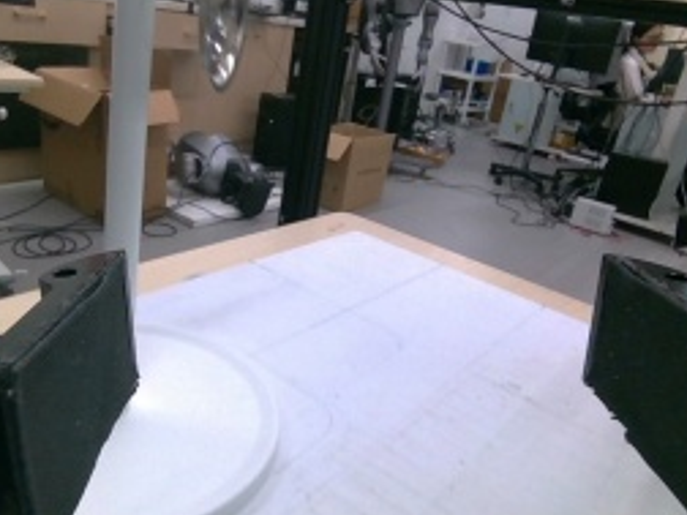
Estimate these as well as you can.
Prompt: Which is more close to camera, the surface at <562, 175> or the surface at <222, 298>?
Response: The surface at <222, 298>

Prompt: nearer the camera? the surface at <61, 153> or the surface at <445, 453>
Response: The surface at <445, 453>

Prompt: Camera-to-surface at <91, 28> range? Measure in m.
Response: 2.59 metres

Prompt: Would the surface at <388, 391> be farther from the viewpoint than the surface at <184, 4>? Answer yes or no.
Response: No

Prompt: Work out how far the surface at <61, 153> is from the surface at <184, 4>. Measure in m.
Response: 1.04 metres

